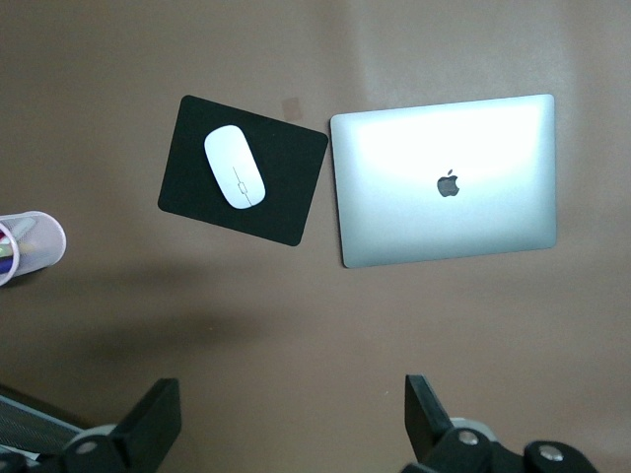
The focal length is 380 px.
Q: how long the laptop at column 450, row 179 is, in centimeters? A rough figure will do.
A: Probably 30 centimeters.
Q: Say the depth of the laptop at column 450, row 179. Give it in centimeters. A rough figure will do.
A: I'd say 52 centimeters.
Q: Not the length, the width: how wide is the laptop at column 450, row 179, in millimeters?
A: Something like 210 millimeters.
